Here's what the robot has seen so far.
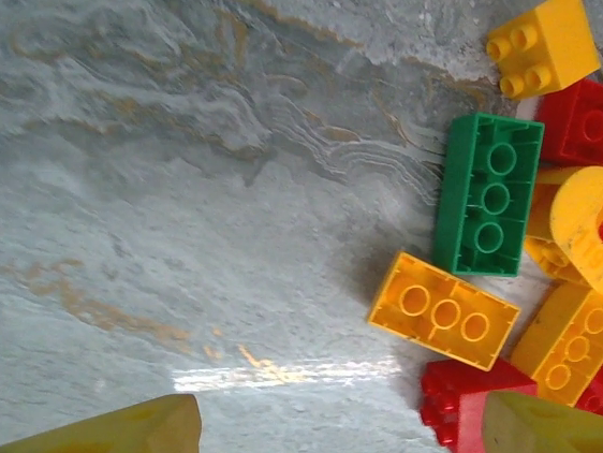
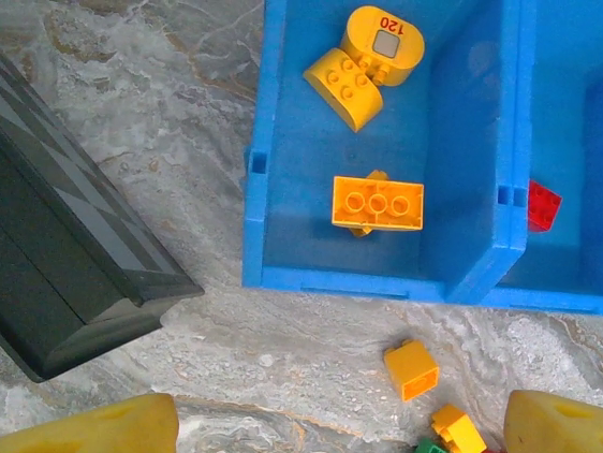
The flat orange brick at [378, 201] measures 3.2 cm across.
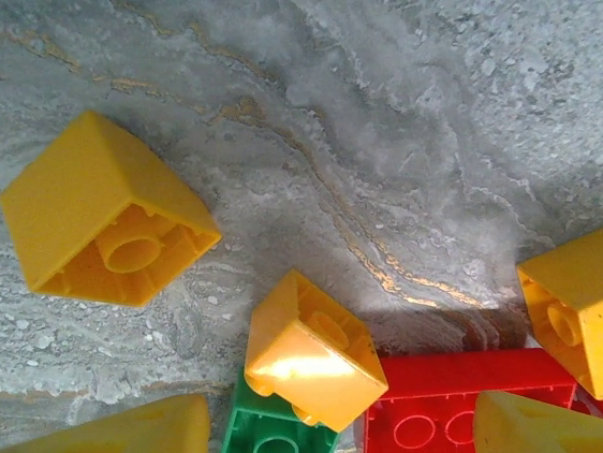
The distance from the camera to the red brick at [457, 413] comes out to 12.5 cm.
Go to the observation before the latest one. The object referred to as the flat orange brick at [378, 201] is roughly 6.3 cm long.
